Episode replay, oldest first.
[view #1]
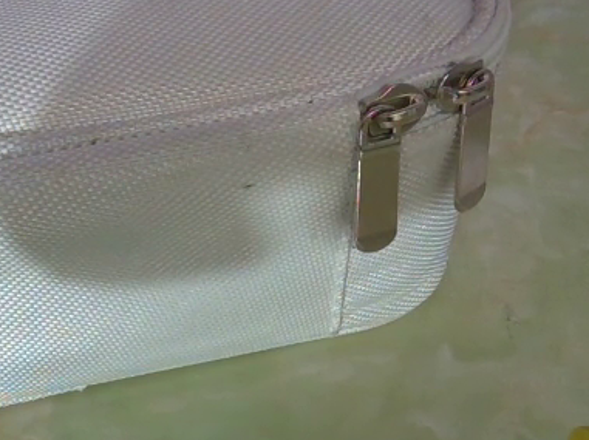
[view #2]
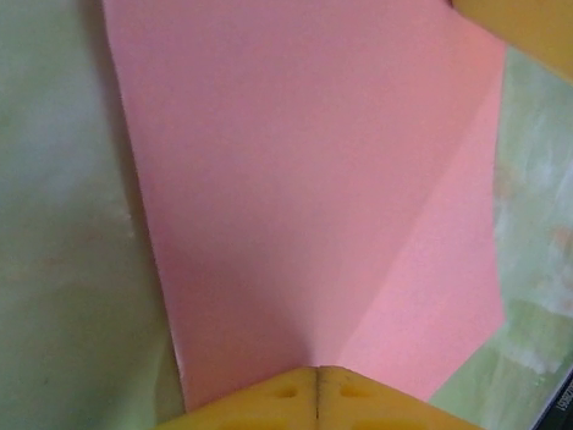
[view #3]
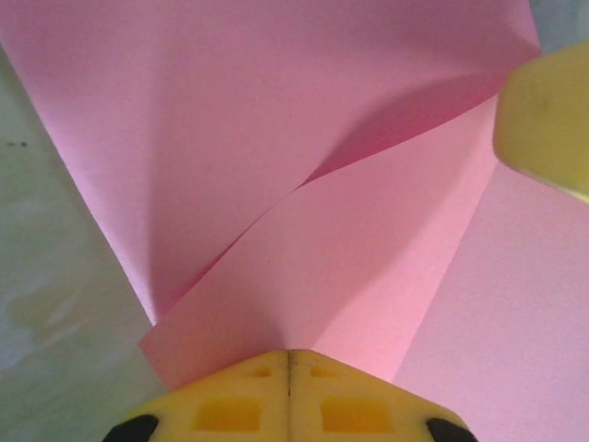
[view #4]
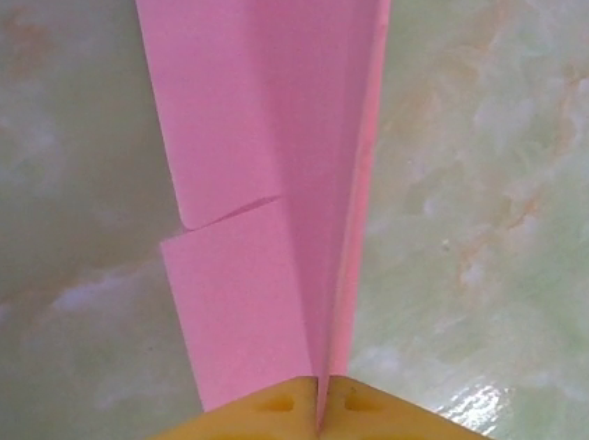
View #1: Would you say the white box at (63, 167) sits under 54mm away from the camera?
No.
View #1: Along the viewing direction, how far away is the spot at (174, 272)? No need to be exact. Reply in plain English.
Roughly 145mm from the viewpoint.
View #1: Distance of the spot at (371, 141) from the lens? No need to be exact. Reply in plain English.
Looks like 130mm.
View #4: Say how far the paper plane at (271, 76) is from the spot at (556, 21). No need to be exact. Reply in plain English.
Best guess: 87mm.
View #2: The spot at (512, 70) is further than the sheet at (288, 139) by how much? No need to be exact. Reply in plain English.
Approximately 50mm.
